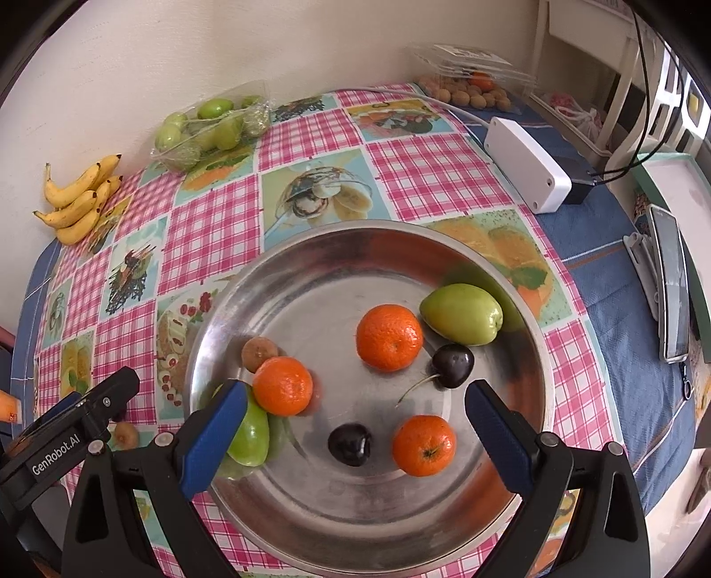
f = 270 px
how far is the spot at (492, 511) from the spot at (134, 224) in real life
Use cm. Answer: 47.3
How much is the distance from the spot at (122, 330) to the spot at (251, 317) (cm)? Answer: 17.3
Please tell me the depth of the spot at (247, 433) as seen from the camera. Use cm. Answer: 13.9
